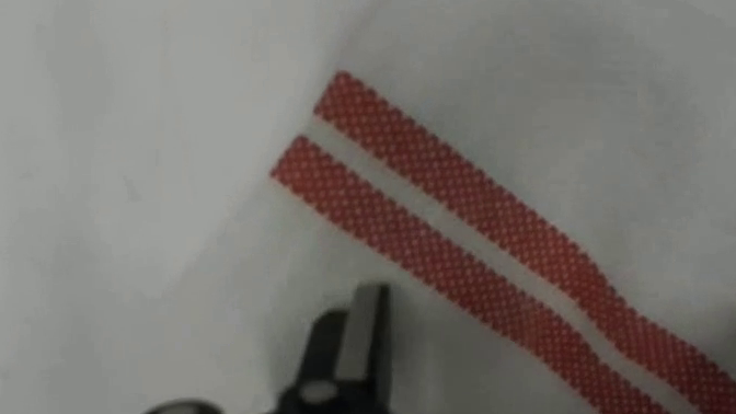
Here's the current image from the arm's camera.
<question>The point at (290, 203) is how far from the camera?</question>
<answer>185 millimetres.</answer>
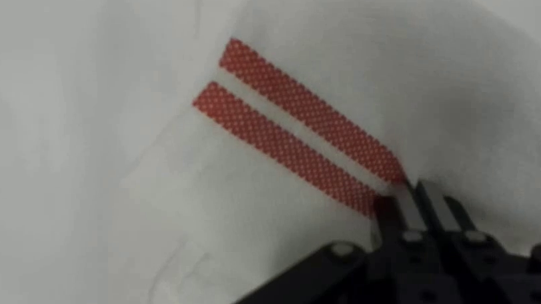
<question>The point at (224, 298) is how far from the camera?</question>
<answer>206 millimetres.</answer>
